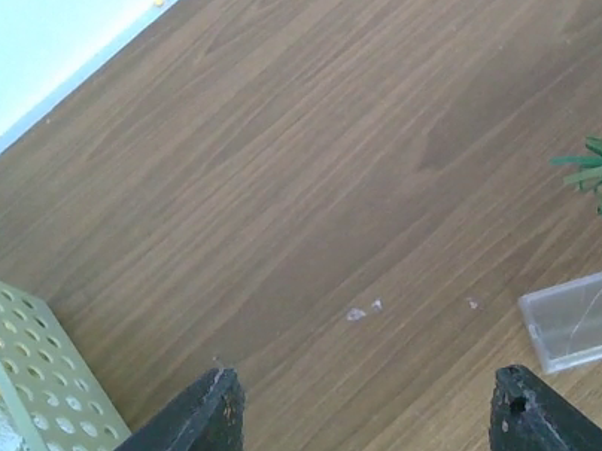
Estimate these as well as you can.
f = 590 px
(1) Can you tell me which way the gripper should slide sideways to line up with the basket near <69, 426>?
Solution: Left
(2) To decrease the distance from the basket near <69, 426>, which vertical direction in the image should the gripper take?
Solution: Down
(3) Would the fingertips undershoot the level of the basket near <69, 426> were the gripper moved 0.06 m forward along its axis? Return a boolean.
Solution: True
